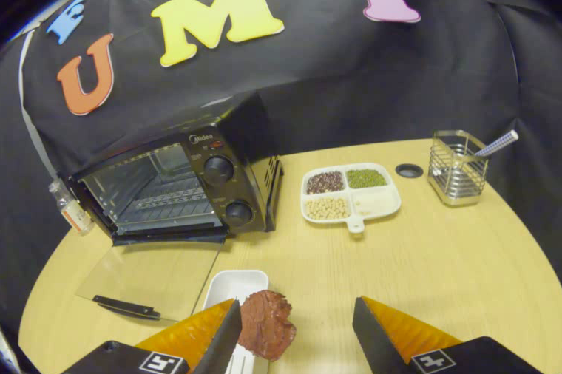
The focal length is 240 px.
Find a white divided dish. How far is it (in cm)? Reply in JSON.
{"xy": [383, 208], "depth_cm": 33.7}
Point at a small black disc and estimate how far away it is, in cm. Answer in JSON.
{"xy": [409, 170], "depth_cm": 41.7}
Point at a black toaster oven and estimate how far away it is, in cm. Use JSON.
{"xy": [180, 184], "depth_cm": 44.4}
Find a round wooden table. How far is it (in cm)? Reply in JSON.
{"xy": [447, 273], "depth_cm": 23.9}
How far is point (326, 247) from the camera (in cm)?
31.2
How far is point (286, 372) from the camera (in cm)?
18.3
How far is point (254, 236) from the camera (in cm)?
35.0
